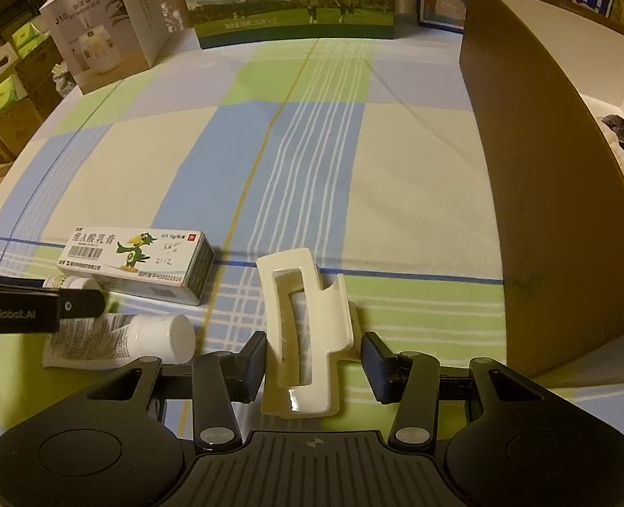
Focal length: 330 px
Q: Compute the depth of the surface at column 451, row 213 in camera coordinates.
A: It's 209 mm away.
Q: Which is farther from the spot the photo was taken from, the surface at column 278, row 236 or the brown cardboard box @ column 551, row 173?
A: The surface at column 278, row 236 is deeper.
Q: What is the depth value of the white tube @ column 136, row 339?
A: Looks like 161 mm.
